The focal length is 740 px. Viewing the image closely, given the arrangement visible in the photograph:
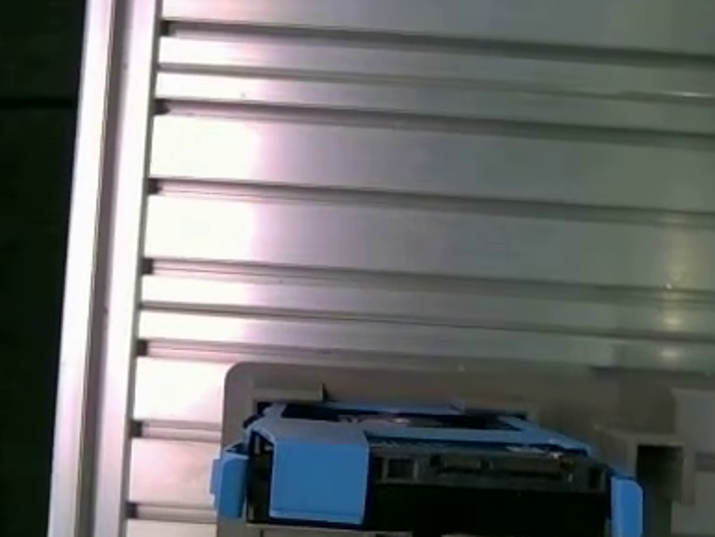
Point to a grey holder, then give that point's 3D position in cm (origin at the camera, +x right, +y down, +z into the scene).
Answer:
[476, 393], at (5.8, 6.1, 35.6)

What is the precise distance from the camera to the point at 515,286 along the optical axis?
0.36 meters

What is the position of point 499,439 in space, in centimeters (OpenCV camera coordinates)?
(4.5, 5.5, 23.4)

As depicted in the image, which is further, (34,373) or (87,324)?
(34,373)

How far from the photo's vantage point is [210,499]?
0.35m

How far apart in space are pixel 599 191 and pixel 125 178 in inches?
9.20

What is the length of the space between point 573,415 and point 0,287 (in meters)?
1.03

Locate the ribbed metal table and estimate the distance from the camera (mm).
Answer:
(476, 130), 368 mm

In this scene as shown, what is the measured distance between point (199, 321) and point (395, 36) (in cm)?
17.1

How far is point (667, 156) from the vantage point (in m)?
0.37

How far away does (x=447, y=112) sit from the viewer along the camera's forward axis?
368 millimetres

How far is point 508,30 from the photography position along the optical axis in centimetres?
37.2

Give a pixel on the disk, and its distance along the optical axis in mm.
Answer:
[430,484], 201 mm

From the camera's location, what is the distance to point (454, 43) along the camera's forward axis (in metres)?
0.37

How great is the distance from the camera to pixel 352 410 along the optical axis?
323mm

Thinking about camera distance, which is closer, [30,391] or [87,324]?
[87,324]

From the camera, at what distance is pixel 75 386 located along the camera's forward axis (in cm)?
34.7

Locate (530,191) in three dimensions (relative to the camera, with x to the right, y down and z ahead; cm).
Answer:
(8.5, -3.7, 36.7)

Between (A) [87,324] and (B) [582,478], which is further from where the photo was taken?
(A) [87,324]

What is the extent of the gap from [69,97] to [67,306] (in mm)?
915
